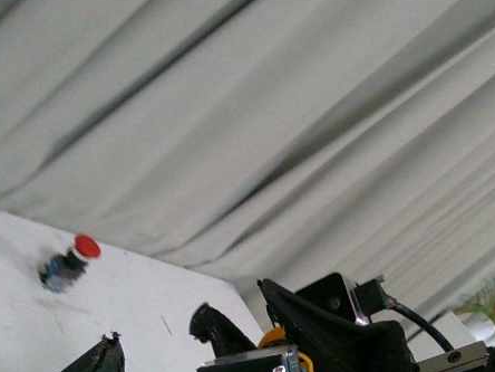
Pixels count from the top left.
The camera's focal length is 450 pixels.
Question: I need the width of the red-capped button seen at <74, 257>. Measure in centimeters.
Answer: Around 3.4cm, I'd say.

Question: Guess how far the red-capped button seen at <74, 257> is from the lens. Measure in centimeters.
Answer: Somewhere near 54.8cm.

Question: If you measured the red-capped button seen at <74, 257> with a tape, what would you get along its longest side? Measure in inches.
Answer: close to 3.2in

